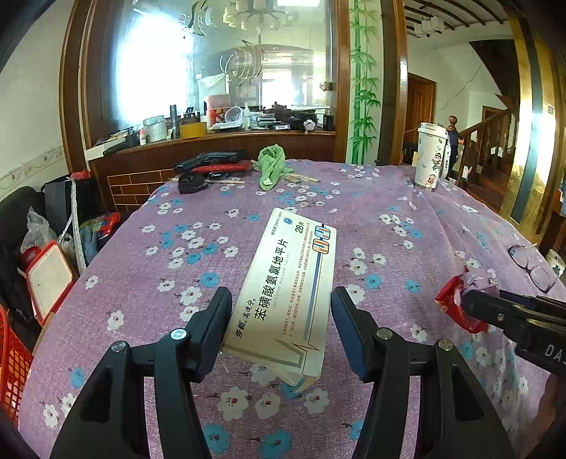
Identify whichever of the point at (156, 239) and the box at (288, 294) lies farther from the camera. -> The point at (156, 239).
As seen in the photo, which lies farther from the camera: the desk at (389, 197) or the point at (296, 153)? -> The point at (296, 153).
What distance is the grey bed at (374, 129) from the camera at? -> I can't find the grey bed in this picture.
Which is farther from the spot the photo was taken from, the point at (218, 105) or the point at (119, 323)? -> The point at (218, 105).
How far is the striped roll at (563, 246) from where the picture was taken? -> I'd need a view that shows the striped roll, and this one doesn't.
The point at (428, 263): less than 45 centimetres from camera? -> Yes.
